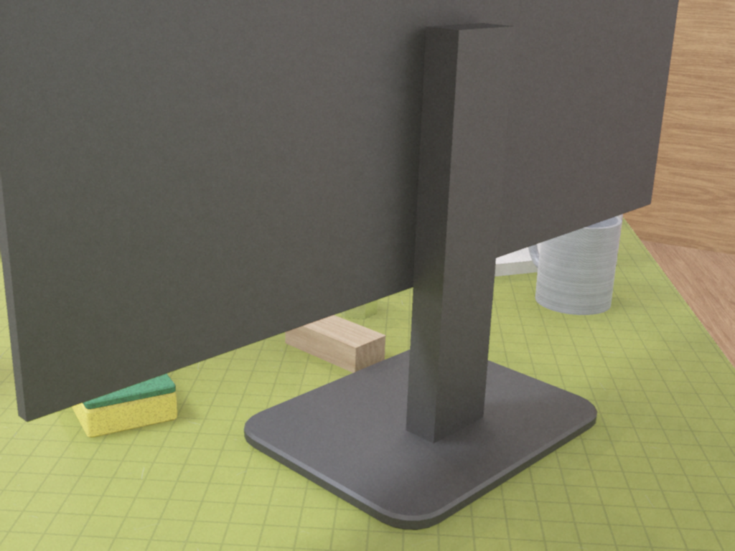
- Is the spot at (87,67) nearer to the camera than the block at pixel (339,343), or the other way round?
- The spot at (87,67) is closer.
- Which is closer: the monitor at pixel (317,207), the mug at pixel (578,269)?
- The monitor sits closer.
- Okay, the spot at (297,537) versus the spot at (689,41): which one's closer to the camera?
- The spot at (297,537), it seems.
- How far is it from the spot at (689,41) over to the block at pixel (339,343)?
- The distance is about 350.4 centimetres.
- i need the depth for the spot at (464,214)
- Looks like 58.9 centimetres.
